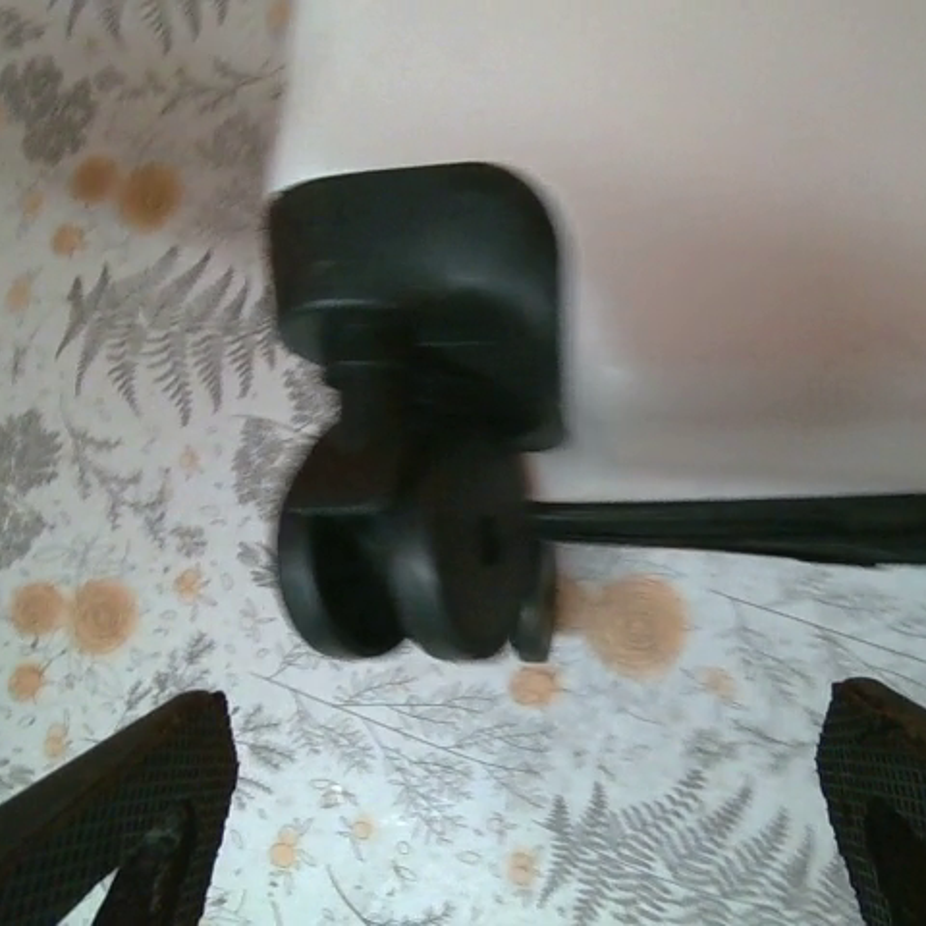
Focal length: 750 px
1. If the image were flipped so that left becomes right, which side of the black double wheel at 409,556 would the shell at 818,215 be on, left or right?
left
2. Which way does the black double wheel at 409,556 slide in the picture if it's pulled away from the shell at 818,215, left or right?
left
